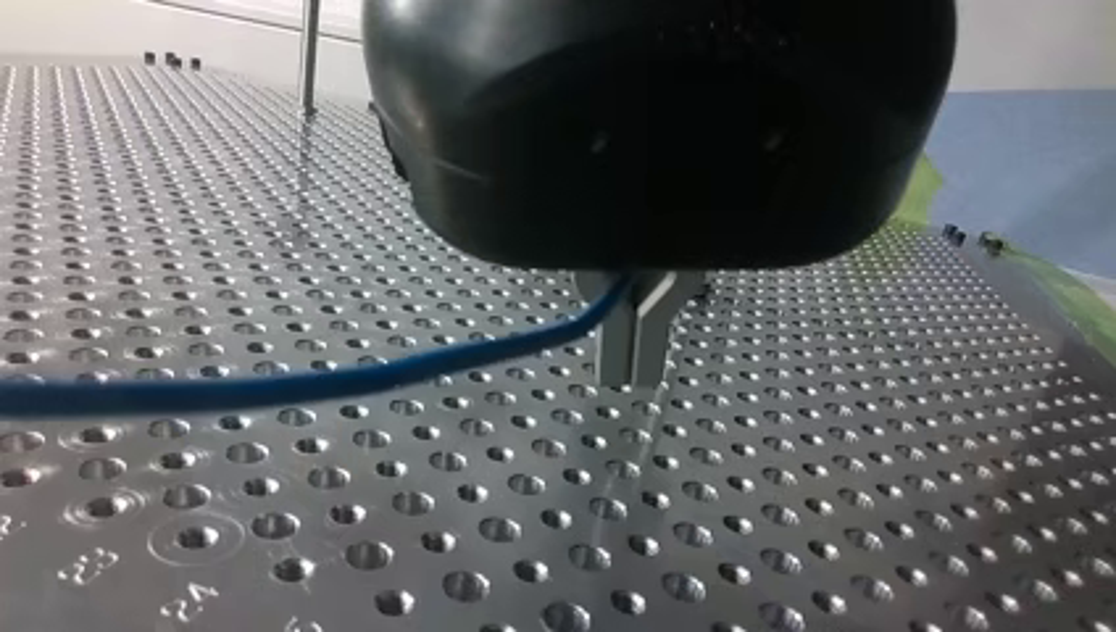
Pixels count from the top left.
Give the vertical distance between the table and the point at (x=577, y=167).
0.087 meters
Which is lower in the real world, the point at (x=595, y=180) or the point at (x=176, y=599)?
the point at (x=176, y=599)
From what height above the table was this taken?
0.100 meters
